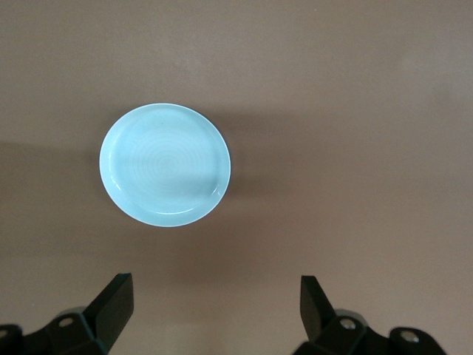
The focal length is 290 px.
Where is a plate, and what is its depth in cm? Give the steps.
Location: (165, 157)
Endpoints: (100, 165), (230, 165)
Apparent size = 230 - 100 = 130 px
True size ~ 18.6 cm
Distance = focal length * true size / apparent size = 290 * 18.6 / 130 = 41.5 cm
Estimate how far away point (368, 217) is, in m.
0.497
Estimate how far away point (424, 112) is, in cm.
45.0
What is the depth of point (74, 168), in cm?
41.6
